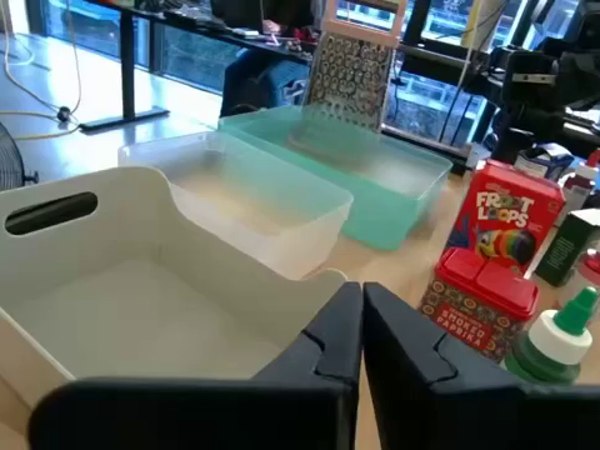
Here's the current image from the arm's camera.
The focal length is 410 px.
If a person nudged the red box located at [513, 204] into line with the gripper, toward which side of the image would they nudge it?
Left
Tell me whether the small green bottle located at [549, 348] has to head closer to the camera or farther from the camera to reach the red box located at [513, 204].
Farther
To be horizontally centred in the wrist-camera photo, does the small green bottle located at [549, 348] need to move right or left?
Left
